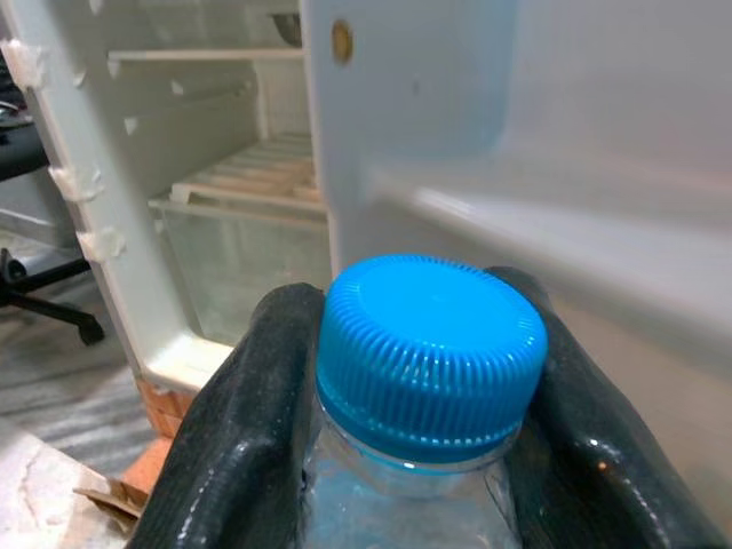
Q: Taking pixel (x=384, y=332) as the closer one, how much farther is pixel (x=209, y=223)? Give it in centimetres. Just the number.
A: 52.0
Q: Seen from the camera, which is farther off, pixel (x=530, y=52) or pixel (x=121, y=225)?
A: pixel (x=121, y=225)
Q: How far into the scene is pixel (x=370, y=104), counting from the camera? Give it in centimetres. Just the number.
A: 19.7
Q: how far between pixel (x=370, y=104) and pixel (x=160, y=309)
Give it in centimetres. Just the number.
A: 56.6
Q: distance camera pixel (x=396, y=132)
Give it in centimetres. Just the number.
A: 20.6
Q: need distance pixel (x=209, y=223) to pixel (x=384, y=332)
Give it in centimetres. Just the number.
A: 55.8
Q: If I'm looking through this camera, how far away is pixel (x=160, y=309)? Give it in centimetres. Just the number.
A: 66.5
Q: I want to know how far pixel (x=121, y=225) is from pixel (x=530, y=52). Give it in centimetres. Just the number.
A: 54.2
